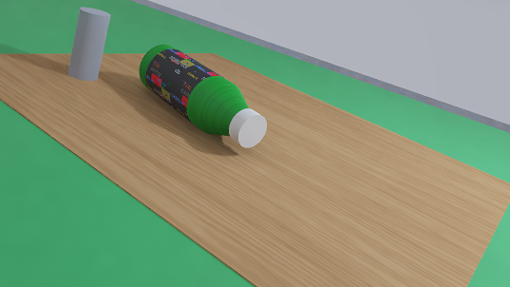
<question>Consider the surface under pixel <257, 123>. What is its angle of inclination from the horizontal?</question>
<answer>~90 deg</answer>
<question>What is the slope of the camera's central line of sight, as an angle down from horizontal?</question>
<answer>~20 deg</answer>
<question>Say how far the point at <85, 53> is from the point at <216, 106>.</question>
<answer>~6.0 inches</answer>
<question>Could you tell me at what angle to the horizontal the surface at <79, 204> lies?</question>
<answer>~0 deg</answer>
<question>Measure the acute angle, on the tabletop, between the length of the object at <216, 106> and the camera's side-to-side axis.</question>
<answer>~49 deg</answer>
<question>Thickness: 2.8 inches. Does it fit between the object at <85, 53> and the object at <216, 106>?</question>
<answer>nope</answer>
